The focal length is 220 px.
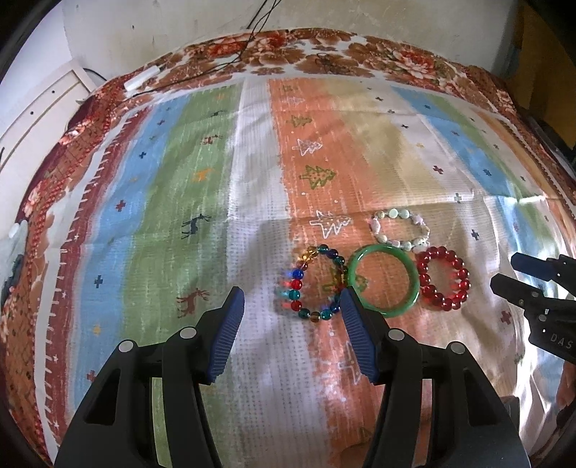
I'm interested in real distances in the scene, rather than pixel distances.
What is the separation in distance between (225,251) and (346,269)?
114 millimetres

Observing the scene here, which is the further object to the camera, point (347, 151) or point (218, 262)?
point (347, 151)

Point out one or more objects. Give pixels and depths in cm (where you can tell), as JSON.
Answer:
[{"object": "multicolour bead bracelet", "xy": [312, 284]}, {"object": "red bead bracelet", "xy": [442, 278]}, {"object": "pale stone bracelet", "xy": [400, 229]}, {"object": "green bangle", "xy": [383, 280]}, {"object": "striped cloth", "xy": [252, 216], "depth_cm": 22.5}]

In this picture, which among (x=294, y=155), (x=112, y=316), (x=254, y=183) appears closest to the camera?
(x=112, y=316)

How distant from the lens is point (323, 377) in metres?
0.147

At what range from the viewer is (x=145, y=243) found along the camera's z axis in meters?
0.208

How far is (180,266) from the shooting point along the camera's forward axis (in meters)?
0.195

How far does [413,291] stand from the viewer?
0.182 m

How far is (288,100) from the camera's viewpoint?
358mm

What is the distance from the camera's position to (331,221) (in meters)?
0.222

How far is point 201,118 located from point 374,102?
339 millimetres

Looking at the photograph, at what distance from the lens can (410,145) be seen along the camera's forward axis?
294mm

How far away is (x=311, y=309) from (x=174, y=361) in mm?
133

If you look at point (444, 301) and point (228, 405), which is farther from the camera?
point (444, 301)

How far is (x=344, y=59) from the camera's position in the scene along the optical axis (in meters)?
0.507

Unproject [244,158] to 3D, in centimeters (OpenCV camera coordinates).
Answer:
(-6.2, -10.4, 27.4)

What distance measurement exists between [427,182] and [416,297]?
6.43 inches

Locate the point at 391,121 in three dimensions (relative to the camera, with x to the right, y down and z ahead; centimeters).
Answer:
(18.0, -20.8, 33.0)
